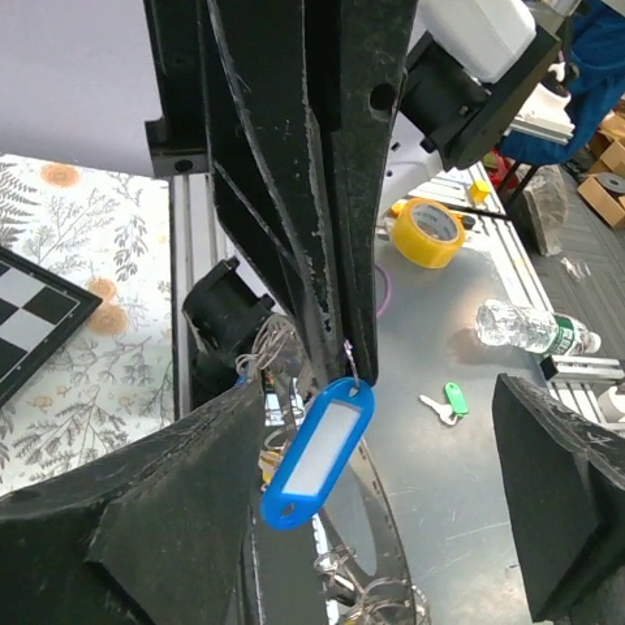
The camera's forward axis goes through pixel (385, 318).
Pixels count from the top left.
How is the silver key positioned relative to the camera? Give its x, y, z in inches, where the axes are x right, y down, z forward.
[2.7, 4.4, 27.2]

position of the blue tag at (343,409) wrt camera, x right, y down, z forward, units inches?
[-0.5, 1.0, 6.2]

